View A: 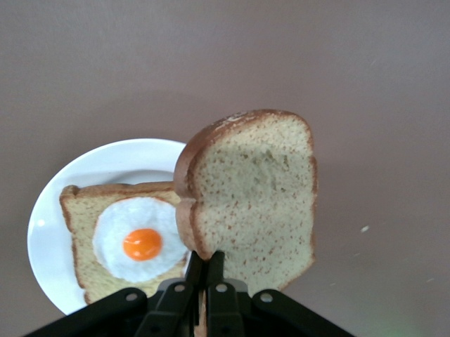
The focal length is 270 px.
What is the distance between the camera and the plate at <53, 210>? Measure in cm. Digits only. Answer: 24.5
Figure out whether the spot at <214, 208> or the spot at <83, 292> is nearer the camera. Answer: spot at <214, 208>
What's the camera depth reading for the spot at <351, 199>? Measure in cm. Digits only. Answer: 32.8
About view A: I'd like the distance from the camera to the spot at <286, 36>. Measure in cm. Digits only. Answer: 26.7
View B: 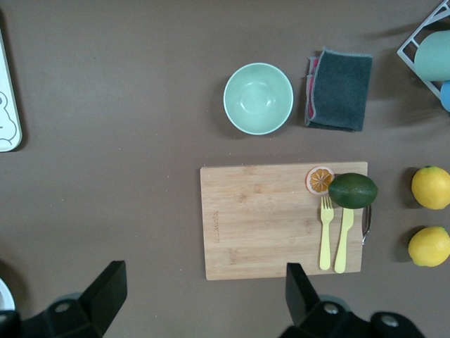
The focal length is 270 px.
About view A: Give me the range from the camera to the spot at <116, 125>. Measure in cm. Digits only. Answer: 26.5
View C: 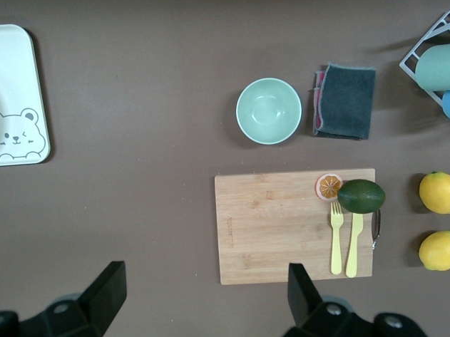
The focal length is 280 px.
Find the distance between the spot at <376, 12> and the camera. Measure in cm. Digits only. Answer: 53.0
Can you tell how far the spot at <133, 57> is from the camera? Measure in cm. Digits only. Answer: 54.6
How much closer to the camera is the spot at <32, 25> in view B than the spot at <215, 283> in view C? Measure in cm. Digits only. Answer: 12.5
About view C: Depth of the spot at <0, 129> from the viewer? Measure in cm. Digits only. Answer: 56.1
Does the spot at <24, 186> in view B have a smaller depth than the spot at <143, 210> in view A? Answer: Nope.
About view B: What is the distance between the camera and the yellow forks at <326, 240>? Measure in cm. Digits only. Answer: 55.6
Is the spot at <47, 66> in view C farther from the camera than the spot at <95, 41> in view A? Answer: Yep.
